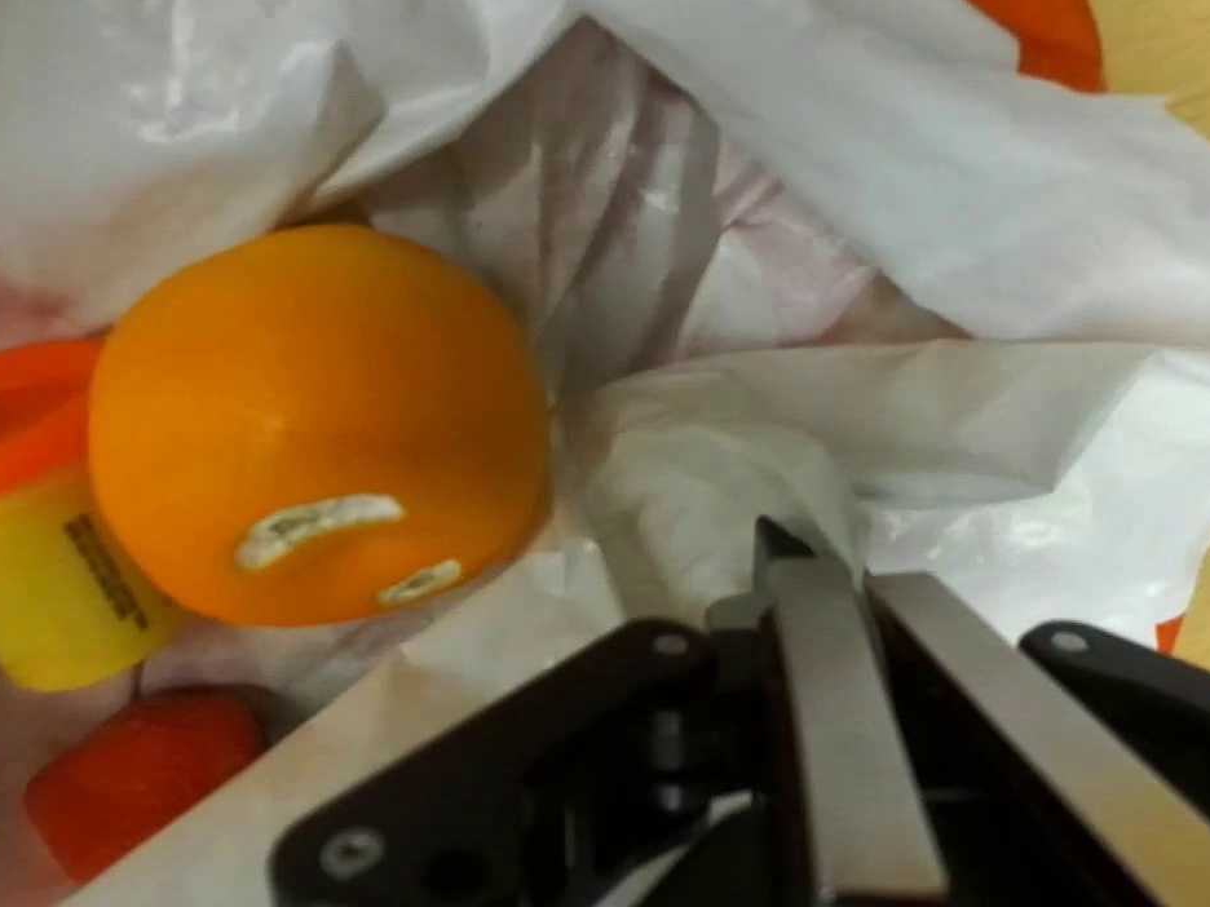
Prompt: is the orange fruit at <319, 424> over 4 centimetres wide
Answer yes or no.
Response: yes

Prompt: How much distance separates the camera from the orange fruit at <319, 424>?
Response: 14.1 centimetres

